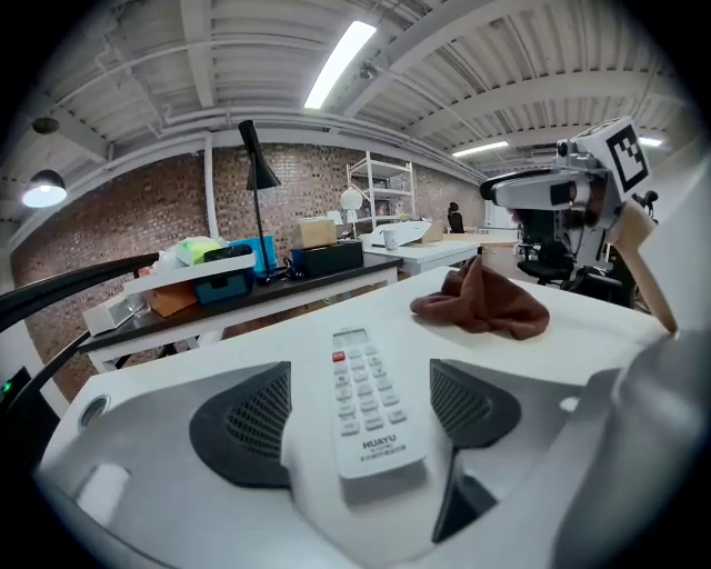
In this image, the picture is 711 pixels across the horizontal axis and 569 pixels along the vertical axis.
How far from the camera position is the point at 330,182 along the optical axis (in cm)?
249.8

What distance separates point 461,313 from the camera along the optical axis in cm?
16.8

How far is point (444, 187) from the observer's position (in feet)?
13.167

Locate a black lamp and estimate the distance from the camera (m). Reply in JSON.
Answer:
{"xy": [254, 167], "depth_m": 0.426}

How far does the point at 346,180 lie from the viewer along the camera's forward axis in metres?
2.620

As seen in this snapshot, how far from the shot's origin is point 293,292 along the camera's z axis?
0.439 metres

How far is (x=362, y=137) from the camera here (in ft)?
8.315

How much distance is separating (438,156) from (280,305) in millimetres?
4575

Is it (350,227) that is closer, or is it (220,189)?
(220,189)

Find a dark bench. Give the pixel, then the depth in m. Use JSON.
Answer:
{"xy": [240, 297], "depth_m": 0.377}

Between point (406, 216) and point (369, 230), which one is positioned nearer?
point (406, 216)

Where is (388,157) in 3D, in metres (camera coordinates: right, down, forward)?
(0.564, -2.528, 2.967)

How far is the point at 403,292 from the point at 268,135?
2977mm

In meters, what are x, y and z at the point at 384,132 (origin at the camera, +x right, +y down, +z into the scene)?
(0.423, -2.576, 2.356)

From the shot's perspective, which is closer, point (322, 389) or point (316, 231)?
point (322, 389)

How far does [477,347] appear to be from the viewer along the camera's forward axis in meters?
0.145

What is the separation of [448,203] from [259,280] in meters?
5.124

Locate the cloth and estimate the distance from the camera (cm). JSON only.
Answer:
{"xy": [484, 302], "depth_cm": 16.3}

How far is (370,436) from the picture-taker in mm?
84

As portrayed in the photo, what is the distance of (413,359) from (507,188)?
19.2 cm
